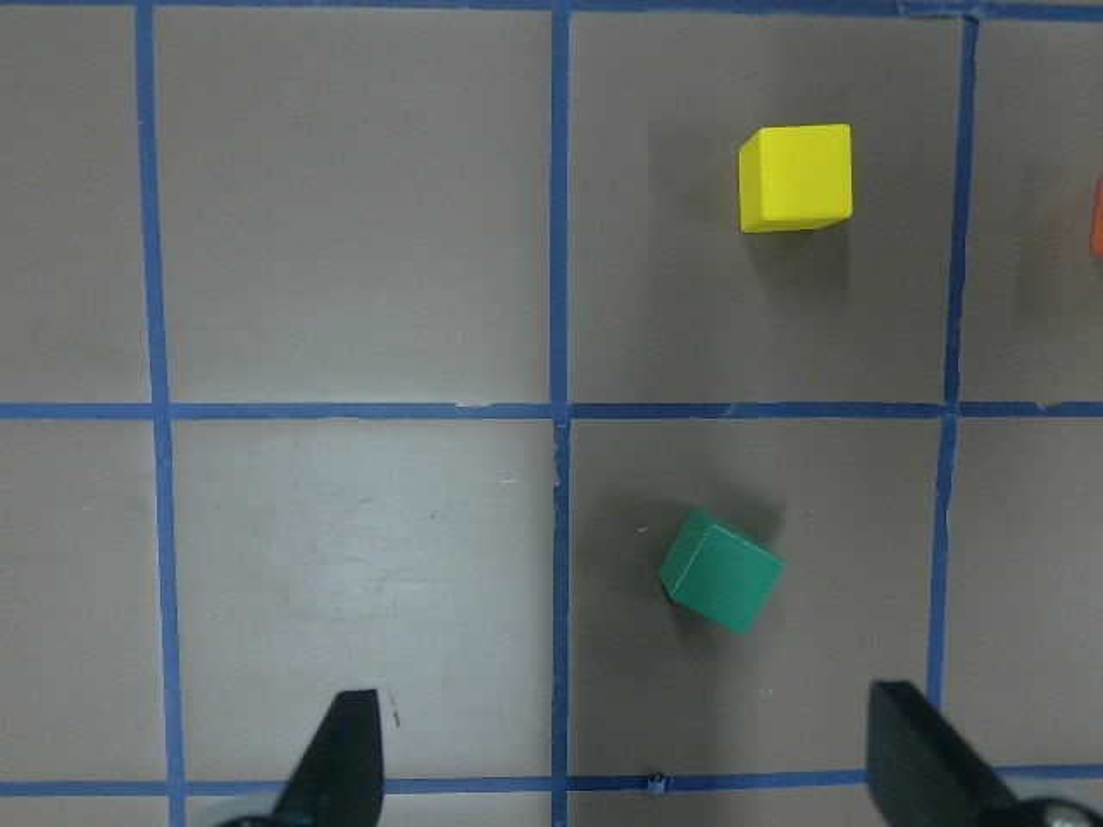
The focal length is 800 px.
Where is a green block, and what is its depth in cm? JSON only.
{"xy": [717, 572], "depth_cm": 44.8}
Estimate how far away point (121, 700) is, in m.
0.496
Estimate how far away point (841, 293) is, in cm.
48.7
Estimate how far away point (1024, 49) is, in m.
0.477
